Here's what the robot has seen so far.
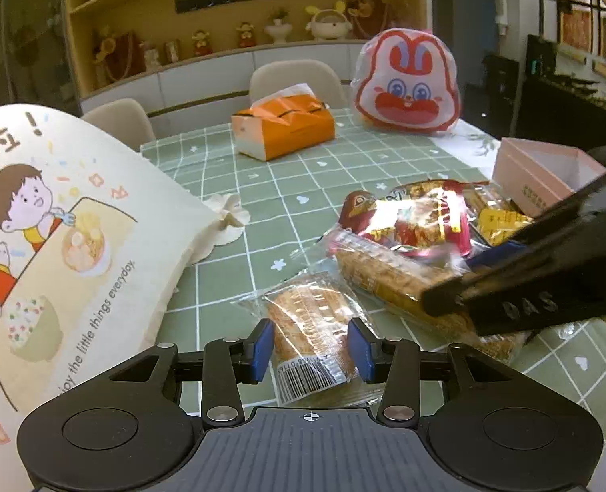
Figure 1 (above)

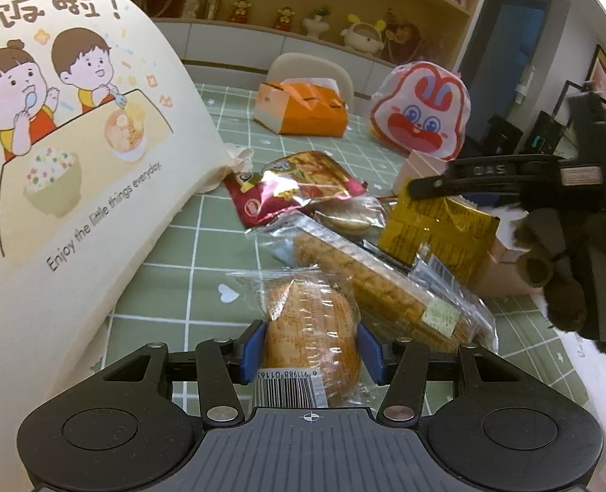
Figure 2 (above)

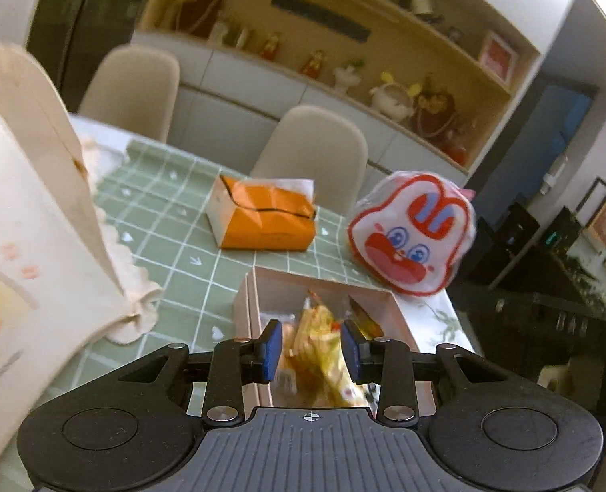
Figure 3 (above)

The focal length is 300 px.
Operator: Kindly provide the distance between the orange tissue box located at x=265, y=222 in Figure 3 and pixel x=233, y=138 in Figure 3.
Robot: 918 millimeters
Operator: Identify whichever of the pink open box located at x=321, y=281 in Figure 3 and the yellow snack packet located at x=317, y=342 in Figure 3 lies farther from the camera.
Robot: the pink open box
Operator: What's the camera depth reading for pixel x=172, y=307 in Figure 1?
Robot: 232 millimeters
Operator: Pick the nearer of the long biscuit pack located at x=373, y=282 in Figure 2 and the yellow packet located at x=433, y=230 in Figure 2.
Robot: the long biscuit pack
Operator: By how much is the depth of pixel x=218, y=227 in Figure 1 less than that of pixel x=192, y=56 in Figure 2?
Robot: 753 millimeters
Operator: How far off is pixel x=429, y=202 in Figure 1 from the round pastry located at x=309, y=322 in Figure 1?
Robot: 180 millimeters
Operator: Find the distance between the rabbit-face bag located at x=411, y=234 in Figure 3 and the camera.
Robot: 470 millimeters
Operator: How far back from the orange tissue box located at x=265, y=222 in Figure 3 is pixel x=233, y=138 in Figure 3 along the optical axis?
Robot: 777 millimeters
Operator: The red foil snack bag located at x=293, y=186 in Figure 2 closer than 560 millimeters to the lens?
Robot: yes
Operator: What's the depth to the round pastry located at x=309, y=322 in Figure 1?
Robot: 139 millimeters
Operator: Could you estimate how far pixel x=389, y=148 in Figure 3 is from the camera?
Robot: 1221 millimeters
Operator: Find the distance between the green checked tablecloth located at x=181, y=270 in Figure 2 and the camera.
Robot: 202 millimeters
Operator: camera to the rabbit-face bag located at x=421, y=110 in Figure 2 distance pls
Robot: 527 millimeters
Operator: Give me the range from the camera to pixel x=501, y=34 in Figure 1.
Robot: 1481 millimeters
